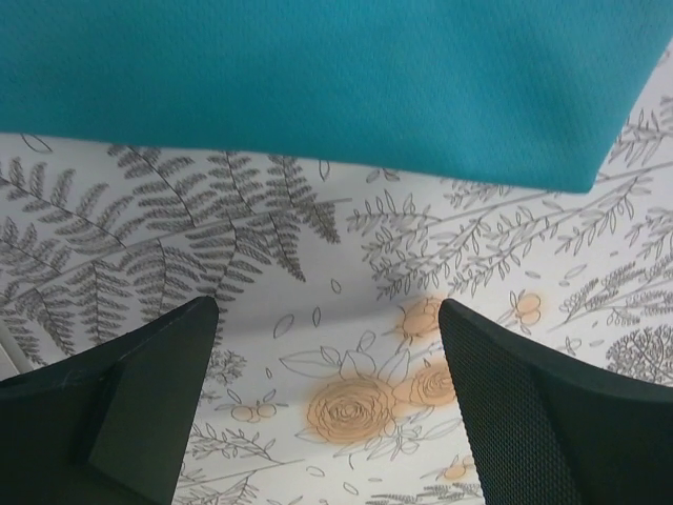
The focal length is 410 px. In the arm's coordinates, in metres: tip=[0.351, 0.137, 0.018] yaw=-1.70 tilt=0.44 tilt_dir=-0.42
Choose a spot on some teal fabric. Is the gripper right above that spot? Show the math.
Teal fabric: pixel (510, 92)
Spot straight below the gripper: (322, 296)
Gap right in the picture ≈ 0.057 m
Gap up in the picture ≈ 0.072 m
Picture right, in the arm's axes = (cos(yaw), sin(yaw)) = (cos(-1.70), sin(-1.70)) = (-0.129, -0.992)
Picture up, in the arm's axes = (-sin(yaw), cos(yaw)) = (0.992, -0.129)
Move = gap right · picture right + gap up · picture up = 0.057 · (-0.129, -0.992) + 0.072 · (0.992, -0.129) = (0.064, -0.066) m
New position = tip + move = (0.351, 0.137) + (0.064, -0.066) = (0.415, 0.071) m
Distance to move = √(0.064² + (-0.066)²) = 0.092 m
Lined up (within 0.02 m)? 0.092 ≥ 0.02, so no
